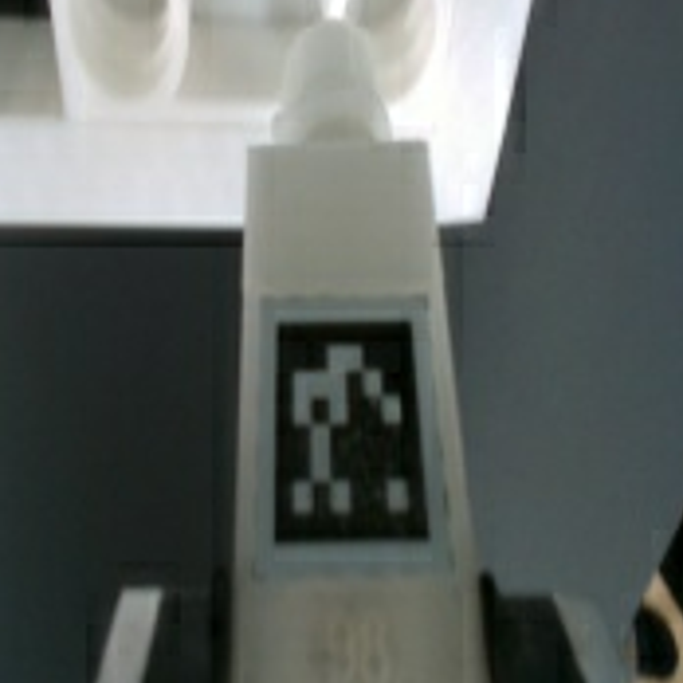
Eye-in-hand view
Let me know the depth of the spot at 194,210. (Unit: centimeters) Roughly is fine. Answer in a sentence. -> The z-distance from the camera to the spot at 194,210 is 18cm.
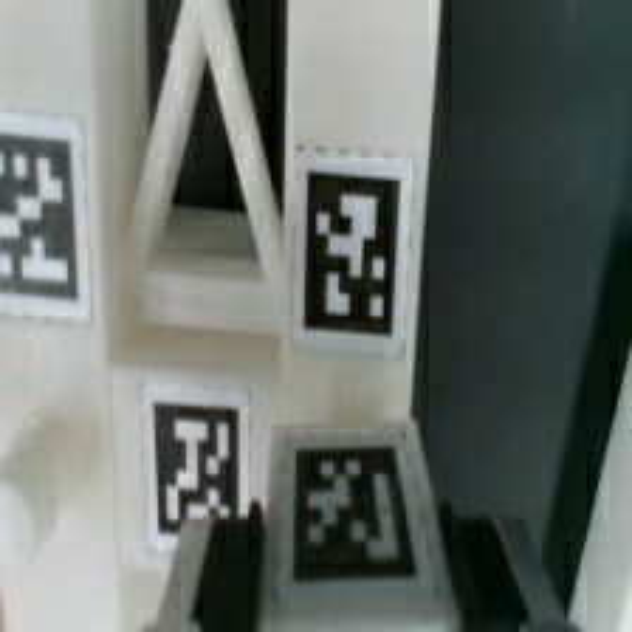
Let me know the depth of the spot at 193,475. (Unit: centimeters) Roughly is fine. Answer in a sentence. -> The z-distance from the camera to the spot at 193,475 is 11cm.
